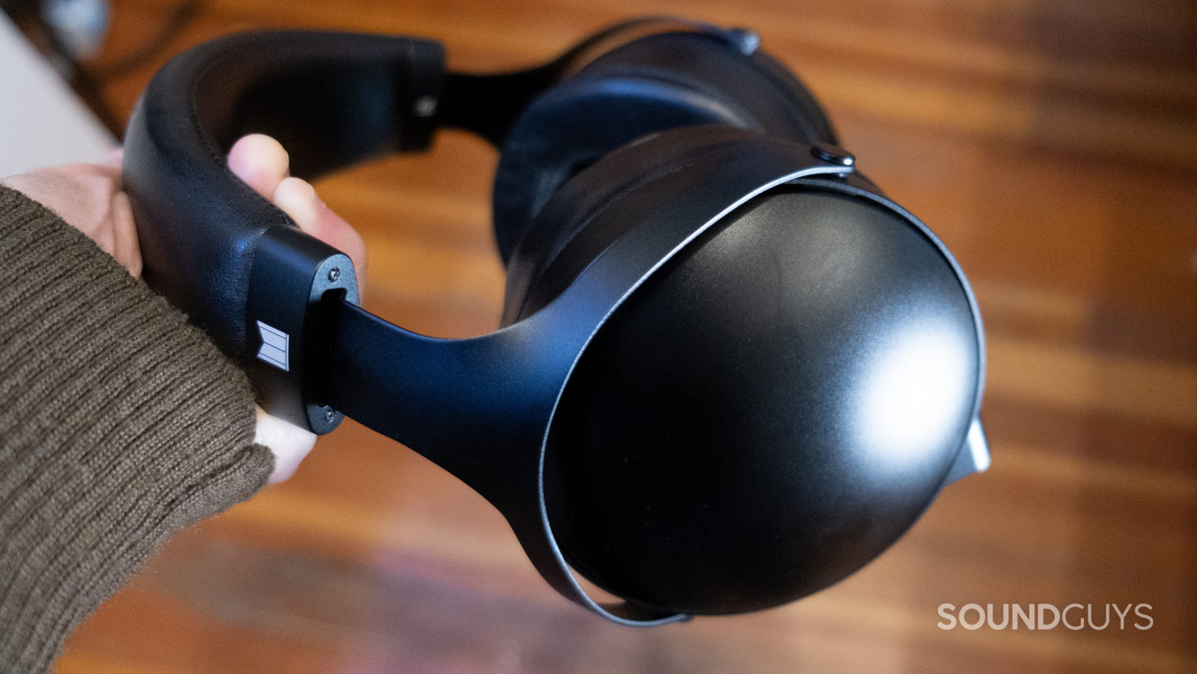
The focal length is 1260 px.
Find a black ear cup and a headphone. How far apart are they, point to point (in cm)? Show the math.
Black ear cup: at (764, 408), depth ≈ 27.6 cm
Headphone: at (627, 305), depth ≈ 27.6 cm
Gap across the image ≈ 3.7 cm
Depth gap = 27.6 − 27.6 = 0.0 cm
Total distance = √(gap across the image² + depth gap²) = √(3.7² + 0.0²) = 3.7 cm
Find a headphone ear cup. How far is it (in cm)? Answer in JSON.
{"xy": [642, 112], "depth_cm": 38.2}
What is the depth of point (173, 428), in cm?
28.7
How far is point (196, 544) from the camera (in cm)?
49.6
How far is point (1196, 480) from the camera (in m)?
0.545
